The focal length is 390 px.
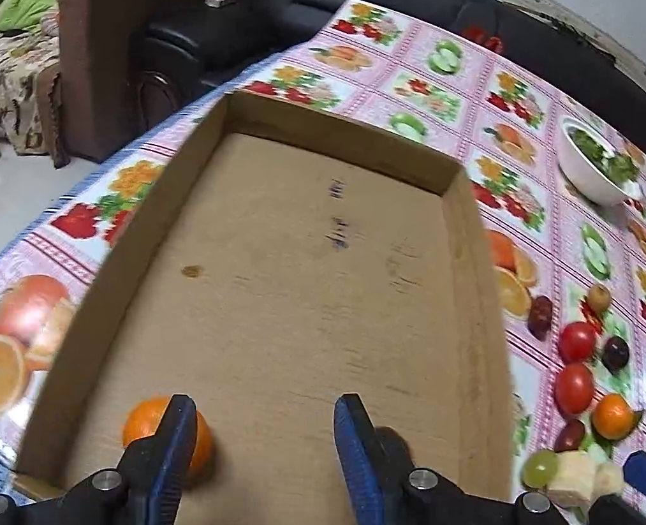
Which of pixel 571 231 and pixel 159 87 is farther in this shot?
pixel 159 87

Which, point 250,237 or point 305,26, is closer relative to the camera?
point 250,237

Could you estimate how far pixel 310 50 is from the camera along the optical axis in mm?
470

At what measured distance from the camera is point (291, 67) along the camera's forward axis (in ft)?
1.400

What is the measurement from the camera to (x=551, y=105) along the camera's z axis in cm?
51.0

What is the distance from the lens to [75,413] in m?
0.142

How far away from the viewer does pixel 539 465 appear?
17.9 centimetres

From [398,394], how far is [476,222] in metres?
0.138

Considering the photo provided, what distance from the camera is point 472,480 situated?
0.165m

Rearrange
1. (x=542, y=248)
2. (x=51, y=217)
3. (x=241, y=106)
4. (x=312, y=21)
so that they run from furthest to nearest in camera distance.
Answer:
(x=312, y=21) → (x=542, y=248) → (x=241, y=106) → (x=51, y=217)

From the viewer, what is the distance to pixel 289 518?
0.145m

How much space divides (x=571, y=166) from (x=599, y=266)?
143mm

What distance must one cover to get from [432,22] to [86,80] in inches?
49.24

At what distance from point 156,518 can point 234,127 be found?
0.991 ft

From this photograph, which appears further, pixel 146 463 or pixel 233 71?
pixel 233 71

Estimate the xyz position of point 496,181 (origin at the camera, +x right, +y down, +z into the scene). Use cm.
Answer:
(18.2, -8.7, 37.8)

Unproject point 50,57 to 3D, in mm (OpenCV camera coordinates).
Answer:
(-1048, -878, 1152)

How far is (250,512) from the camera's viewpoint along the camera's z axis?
0.467 ft

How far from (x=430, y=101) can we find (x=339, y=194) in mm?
260

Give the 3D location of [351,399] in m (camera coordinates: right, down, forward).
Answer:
(0.009, 0.040, 0.112)

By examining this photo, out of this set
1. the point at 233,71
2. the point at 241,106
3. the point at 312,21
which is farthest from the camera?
the point at 312,21

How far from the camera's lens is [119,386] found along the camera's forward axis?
161 millimetres

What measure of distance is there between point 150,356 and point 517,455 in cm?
21.8
